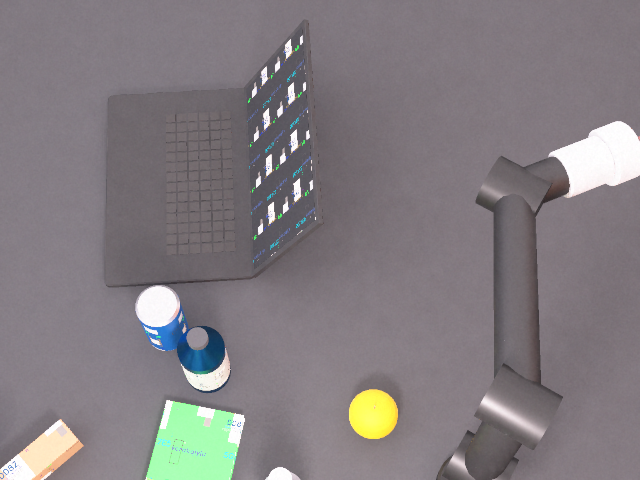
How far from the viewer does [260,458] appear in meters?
1.593

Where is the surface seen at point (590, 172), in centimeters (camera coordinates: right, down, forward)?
(36.6, -9.1, 143.2)

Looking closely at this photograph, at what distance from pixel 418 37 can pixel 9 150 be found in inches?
29.23

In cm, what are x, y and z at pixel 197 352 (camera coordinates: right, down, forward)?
(-17.5, 16.0, 151.0)

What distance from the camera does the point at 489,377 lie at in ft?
5.392

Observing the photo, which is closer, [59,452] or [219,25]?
[59,452]

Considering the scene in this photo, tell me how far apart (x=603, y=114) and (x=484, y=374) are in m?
0.522

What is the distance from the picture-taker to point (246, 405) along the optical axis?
162.6cm

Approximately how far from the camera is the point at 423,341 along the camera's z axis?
166.7cm

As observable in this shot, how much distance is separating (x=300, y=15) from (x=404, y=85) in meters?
0.236

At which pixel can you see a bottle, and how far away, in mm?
[204,359], 1519 mm

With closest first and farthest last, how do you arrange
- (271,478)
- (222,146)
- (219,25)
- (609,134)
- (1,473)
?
1. (271,478)
2. (609,134)
3. (1,473)
4. (222,146)
5. (219,25)

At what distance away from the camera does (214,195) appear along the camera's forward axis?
5.766 ft

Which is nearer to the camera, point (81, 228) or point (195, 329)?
point (195, 329)

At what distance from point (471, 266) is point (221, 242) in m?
0.408

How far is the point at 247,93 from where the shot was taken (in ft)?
5.986

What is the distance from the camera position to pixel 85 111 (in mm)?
1838

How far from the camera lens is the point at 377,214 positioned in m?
1.757
